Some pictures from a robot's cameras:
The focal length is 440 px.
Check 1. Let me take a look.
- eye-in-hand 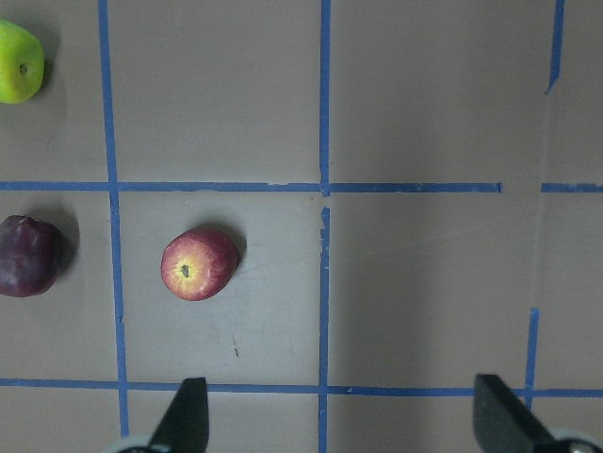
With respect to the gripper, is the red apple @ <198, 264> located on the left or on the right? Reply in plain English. Left, as far as I can tell.
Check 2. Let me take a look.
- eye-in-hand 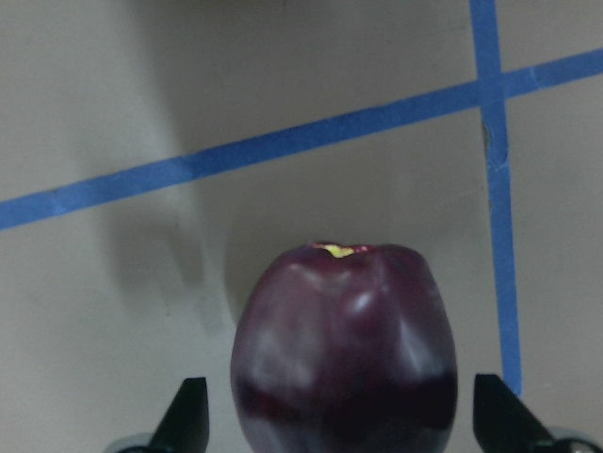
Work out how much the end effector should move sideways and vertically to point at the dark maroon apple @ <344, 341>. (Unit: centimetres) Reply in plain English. Needs 0.1 centimeters right and 2.4 centimeters up to point at the dark maroon apple @ <344, 341>.
